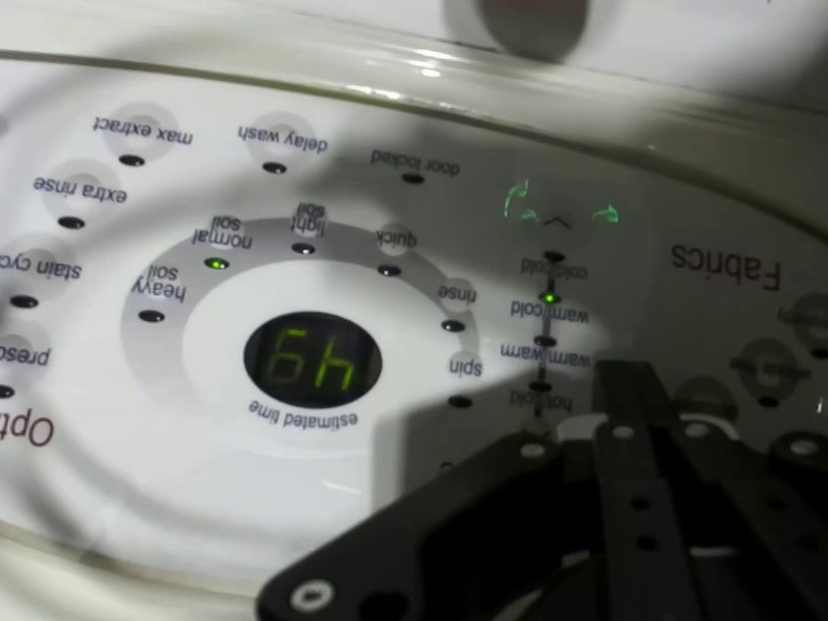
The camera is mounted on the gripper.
[INFO] the lit green display depth (from camera) (mm): 166
[INFO] the temperature column depth from viewpoint (mm): 176
[INFO] the lit green display span across (mm): 34
[INFO] the console located at [319, 497] / the lit green display located at [312, 360] distance (mm): 34
